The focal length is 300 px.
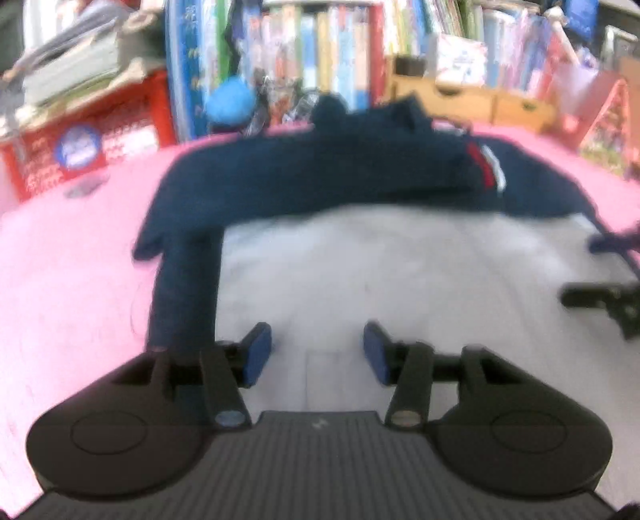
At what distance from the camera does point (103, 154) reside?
0.370 m

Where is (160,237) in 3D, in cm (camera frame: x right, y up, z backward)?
(-11.9, 1.7, -20.2)

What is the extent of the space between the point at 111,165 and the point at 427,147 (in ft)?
1.524

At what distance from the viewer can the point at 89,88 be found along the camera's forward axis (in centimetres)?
25.3

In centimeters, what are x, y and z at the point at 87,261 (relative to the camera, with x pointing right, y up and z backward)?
(-21.2, -0.1, -21.5)

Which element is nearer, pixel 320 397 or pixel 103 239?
pixel 320 397

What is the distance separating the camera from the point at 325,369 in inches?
5.26

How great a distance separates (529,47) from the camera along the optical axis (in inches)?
16.63

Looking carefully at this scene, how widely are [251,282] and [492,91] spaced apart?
1.960ft

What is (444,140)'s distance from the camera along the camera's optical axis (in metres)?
0.326

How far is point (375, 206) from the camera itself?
0.236m

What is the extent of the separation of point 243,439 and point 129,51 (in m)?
0.454

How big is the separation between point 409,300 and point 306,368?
0.070 metres

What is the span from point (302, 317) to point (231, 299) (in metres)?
0.046

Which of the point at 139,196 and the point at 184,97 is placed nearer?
the point at 139,196

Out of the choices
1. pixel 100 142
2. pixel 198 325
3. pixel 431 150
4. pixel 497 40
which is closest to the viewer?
pixel 198 325

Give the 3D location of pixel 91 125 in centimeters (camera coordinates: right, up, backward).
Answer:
(-35.8, 21.3, -33.4)

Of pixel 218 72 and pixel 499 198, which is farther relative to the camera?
pixel 218 72

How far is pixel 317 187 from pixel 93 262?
21.2cm

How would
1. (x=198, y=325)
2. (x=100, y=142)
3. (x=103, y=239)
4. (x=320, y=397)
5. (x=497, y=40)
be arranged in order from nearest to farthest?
(x=320, y=397) → (x=198, y=325) → (x=103, y=239) → (x=100, y=142) → (x=497, y=40)

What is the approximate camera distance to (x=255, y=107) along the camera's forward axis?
407 millimetres

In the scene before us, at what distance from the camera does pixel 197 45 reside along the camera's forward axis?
331 millimetres

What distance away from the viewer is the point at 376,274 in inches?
7.03
